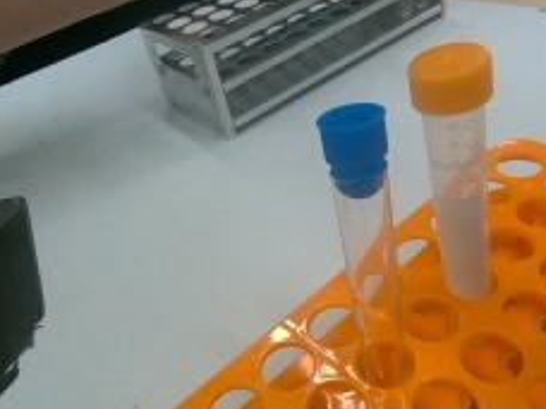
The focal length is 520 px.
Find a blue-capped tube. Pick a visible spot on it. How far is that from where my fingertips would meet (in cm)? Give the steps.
Where the fingertips would meet: at (299, 247), depth ≈ 11.2 cm
Blue-capped tube: at (353, 125), depth ≈ 12.2 cm
Forward = object depth - fingertip depth = 12.2 - 11.2 = 1.0 cm
Right of the fingertips ≈ 1.4 cm
Down from the fingertips ≈ -2.8 cm
Distance = √(forward² + right² + down²) = √(1.0² + 1.4² + (-2.8)²) = 3.3 cm
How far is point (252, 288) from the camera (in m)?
0.268
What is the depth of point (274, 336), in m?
0.182
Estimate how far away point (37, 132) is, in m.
0.472
